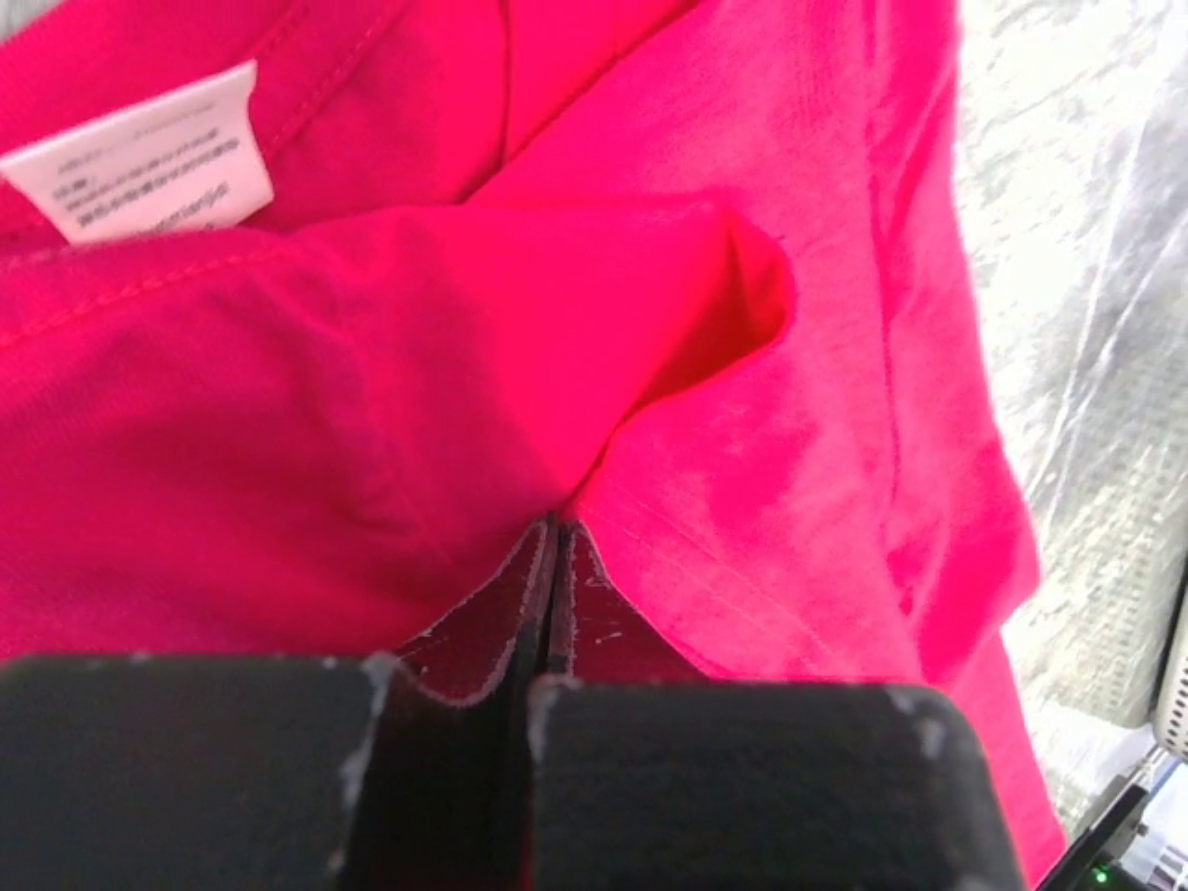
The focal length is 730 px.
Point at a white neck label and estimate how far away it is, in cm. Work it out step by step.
Location: (149, 158)
Opposite edges: (47, 217), (253, 137)
Span in the image = sqrt((253 - 47)^2 + (217 - 137)^2) = 221 px
True span: about 2.7 cm
Distance = focal length * true span / span in the image = 730 * 2.7 / 221 = 8.9 cm
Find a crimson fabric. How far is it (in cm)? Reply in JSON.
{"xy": [817, 502], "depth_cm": 18.1}
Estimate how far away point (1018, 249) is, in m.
0.24
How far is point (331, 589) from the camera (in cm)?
12.9
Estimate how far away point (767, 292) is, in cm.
15.9
